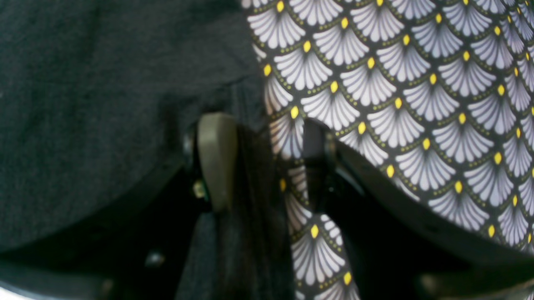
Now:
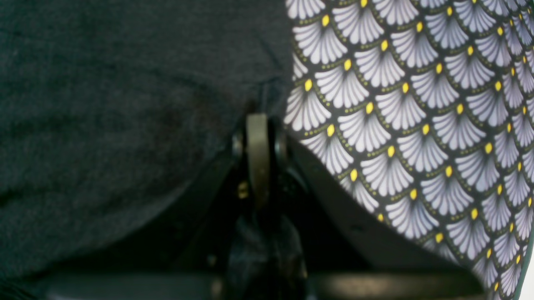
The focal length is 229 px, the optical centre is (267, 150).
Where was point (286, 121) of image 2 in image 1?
[275, 151]
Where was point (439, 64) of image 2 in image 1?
[432, 74]
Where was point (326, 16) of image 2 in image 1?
[307, 42]
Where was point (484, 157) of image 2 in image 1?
[495, 168]
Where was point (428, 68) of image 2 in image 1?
[421, 80]
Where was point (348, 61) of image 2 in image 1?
[334, 83]
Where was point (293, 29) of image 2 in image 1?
[275, 58]
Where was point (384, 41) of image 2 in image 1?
[370, 58]
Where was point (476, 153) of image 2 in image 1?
[486, 164]
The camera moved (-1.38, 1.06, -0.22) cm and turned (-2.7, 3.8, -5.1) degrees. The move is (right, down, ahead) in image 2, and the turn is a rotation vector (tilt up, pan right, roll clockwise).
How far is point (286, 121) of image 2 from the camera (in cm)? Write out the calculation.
Same point in image 1: (275, 151)
Lens distortion: small
Without the rotation = (275, 151) rotated by (2.7, -3.8, 5.1) degrees = (260, 140)
Disparity in x = 260 − 286 = -26 px
Pixels from centre = 260 − 267 = -7 px
Depth = (focal length × move right − pixels from centre × move ahead) / disparity = (229 × (-1.38) − (-7) × (-0.22)) / (-26) = (-316.02 − 1.54) / (-26) = -317.56 / (-26) = 12.2 cm
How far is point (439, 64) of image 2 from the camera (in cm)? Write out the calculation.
Same point in image 1: (432, 74)
Lens distortion: small
Without the rotation = (432, 74) rotated by (2.7, -3.8, 5.1) degrees = (418, 80)
Disparity in x = 418 − 439 = -21 px
Pixels from centre = 418 − 267 = 151 px
Depth = (focal length × move right − pixels from centre × move ahead) / disparity = (229 × (-1.38) − 151 × (-0.22)) / (-21) = (-316.02 − (-33.22)) / (-21) = -282.8 / (-21) = 13.5 cm
